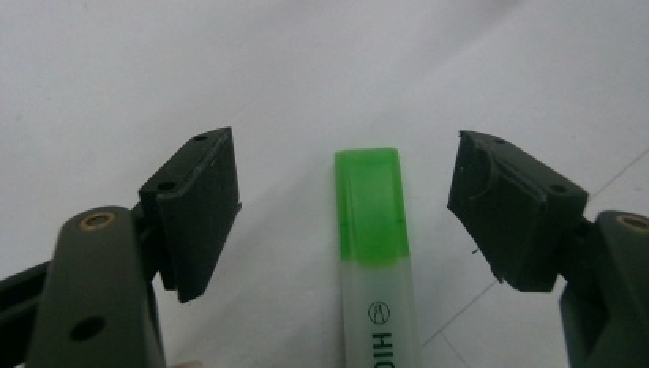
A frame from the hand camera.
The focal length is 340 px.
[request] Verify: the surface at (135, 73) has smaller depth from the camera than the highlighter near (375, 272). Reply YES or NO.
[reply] NO
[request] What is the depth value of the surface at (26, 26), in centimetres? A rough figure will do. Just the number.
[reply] 15
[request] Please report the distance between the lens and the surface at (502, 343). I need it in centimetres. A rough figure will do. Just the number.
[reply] 12
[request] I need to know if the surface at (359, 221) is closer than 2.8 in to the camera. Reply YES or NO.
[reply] NO
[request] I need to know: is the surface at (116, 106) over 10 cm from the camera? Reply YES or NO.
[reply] YES
